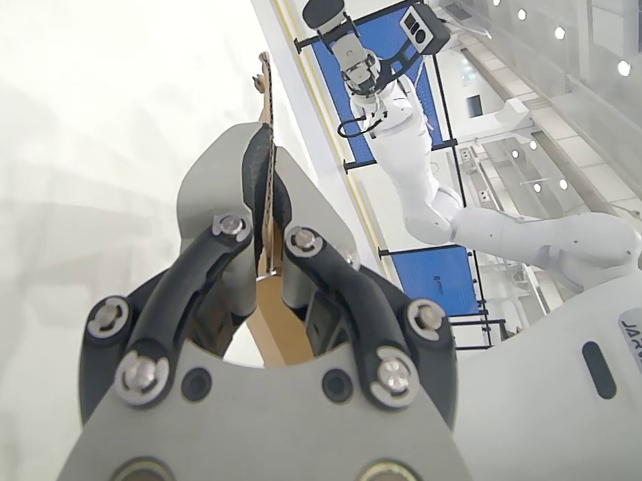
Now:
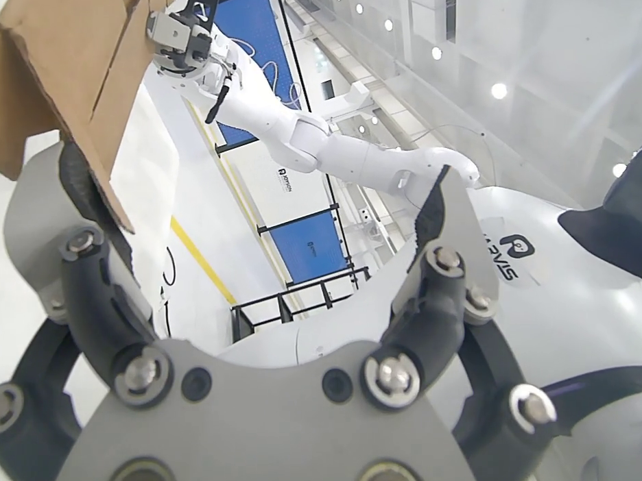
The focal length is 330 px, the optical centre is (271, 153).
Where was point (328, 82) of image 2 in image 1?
[476, 97]
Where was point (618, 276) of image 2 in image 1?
out of view
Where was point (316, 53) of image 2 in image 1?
[463, 64]
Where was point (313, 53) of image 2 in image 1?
[460, 64]
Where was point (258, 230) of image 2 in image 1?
[380, 253]
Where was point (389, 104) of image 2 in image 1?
[555, 127]
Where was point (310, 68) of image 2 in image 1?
[454, 83]
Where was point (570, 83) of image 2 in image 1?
out of view
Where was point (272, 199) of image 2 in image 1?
[399, 220]
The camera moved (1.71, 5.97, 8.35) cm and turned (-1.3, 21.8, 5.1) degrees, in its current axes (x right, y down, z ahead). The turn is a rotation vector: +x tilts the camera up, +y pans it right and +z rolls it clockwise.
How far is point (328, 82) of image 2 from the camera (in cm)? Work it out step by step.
Match in image 1: (476, 97)
Lens distortion: small
Without the rotation = (476, 97) rotated by (1.3, -21.8, -5.1) degrees = (325, 87)
Parallax in y = 87 - 82 = 5 px, too small to triangulate
Depth by eye ≈ 622.7 cm
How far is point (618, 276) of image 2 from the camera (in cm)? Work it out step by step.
Match in image 1: out of view, so can't triangulate
Depth by eye ≈ 33.8 cm
